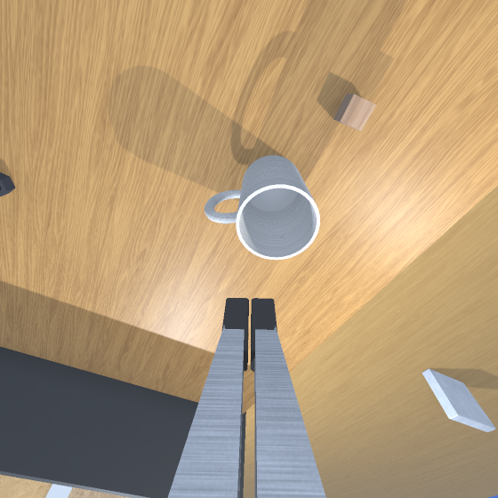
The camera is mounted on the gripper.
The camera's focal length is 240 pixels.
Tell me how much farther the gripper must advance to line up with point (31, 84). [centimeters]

22.2 centimeters.

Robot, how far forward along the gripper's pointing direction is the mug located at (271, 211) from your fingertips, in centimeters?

21.7 centimeters.

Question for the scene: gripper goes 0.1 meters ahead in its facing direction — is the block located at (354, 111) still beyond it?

yes

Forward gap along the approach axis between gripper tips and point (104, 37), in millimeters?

About 220 millimeters.

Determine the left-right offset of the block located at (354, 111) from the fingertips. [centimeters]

Close to 10.1 centimeters to the right.

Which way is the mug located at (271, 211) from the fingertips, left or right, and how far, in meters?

It's 0.026 meters to the right.

